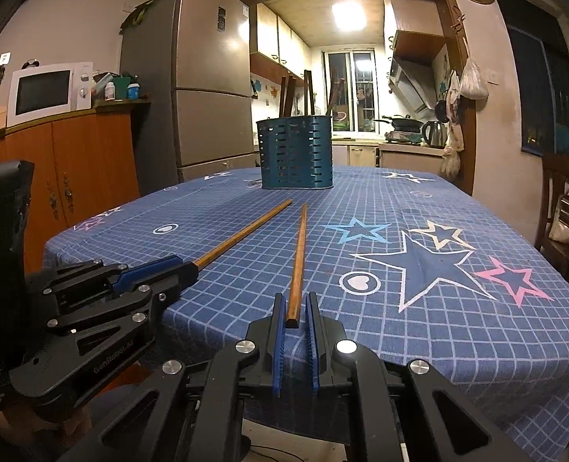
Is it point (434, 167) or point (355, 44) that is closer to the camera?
point (434, 167)

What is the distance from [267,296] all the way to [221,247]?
0.082 meters

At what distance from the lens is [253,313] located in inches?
5.15

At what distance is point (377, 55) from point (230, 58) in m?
2.778

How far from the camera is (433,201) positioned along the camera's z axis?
337 mm

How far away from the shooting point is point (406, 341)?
0.098 meters

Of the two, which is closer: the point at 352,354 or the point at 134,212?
the point at 352,354

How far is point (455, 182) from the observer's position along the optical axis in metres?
1.187

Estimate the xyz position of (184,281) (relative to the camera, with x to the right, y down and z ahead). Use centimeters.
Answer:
(-7.1, 3.5, 15.7)

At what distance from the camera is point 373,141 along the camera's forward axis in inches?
107.81

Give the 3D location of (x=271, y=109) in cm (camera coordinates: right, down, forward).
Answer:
(-18.1, -154.7, 279.0)

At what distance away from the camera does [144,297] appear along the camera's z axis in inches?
4.46

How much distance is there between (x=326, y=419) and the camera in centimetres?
9.6

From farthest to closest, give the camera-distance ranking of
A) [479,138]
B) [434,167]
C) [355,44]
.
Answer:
1. [355,44]
2. [434,167]
3. [479,138]

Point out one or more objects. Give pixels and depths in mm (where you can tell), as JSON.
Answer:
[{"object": "wooden chair", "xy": [556, 198]}, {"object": "orange cabinet", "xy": [80, 159]}, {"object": "fridge", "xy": [213, 88], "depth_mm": 978}, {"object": "microwave", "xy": [45, 92]}]

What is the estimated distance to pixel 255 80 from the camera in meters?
2.373

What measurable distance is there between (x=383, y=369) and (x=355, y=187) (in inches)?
16.70

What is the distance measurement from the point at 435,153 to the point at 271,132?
1.378 meters
